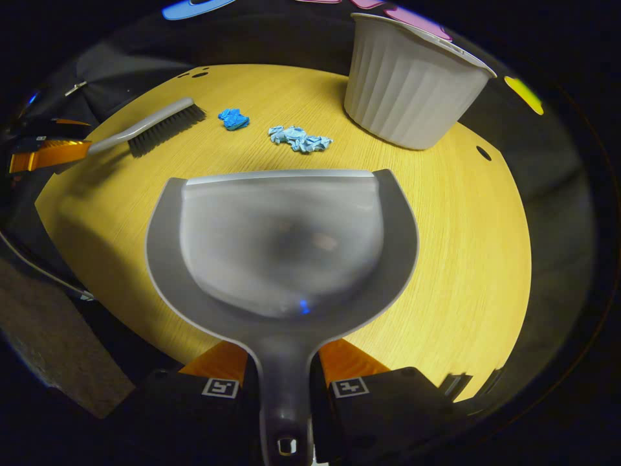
What's the depth to the spot at (265, 272)?
15.2 centimeters.
distance camera the spot at (178, 149)
It's roughly 23.8 centimeters from the lens.
Estimate how far from the lens the spot at (307, 346) is.
I'd estimate 10.2 centimeters.
Could you work out the distance between the spot at (265, 272) and the spot at (179, 314)?
Around 7.4 centimeters.
How far back from the lens is the spot at (154, 309)?
15.4 centimeters or so.
How far from the camera would you say the spot at (179, 314) is?
It's roughly 9.4 centimeters from the lens.
From the camera, how far is the spot at (296, 182)?
Maybe 16.4 centimeters.
From this vantage point, how far off is the spot at (383, 224)?
Around 16.6 centimeters.
